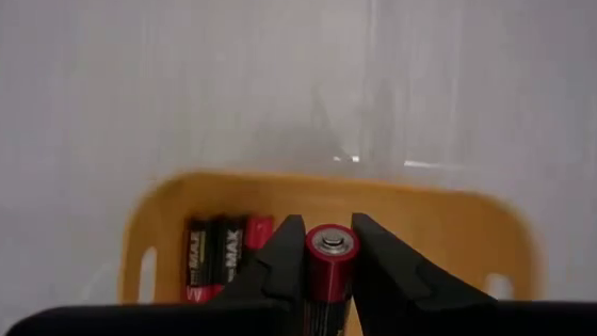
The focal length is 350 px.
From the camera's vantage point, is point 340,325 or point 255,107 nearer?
point 340,325

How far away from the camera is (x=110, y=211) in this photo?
18.7 centimetres

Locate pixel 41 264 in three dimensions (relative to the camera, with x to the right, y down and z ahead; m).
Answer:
(-0.142, 0.053, 0.187)

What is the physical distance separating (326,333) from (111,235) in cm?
14.8

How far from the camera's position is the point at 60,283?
0.188 metres

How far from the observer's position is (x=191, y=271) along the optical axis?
0.169m

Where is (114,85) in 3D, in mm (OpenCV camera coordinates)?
(-99, -44, 183)

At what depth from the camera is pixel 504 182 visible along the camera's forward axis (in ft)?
0.644

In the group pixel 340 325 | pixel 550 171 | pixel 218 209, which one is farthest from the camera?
pixel 550 171

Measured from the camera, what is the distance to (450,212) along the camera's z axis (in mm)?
195

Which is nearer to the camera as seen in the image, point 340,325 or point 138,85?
point 340,325

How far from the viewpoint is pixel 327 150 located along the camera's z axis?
0.191 meters

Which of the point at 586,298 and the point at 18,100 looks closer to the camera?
the point at 18,100

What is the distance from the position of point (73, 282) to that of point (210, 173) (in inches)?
4.07

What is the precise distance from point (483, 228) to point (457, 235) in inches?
0.60

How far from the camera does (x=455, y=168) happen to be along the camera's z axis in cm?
19.4

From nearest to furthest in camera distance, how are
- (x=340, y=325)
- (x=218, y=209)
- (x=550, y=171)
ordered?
(x=340, y=325) → (x=218, y=209) → (x=550, y=171)

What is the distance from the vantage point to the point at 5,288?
18.6 centimetres

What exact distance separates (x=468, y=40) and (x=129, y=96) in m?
0.188

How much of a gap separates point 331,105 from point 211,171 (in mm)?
73

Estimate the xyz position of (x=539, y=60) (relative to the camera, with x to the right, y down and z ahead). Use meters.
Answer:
(0.135, -0.060, 0.193)

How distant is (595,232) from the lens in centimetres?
20.0

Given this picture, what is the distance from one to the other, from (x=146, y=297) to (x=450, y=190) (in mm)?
180
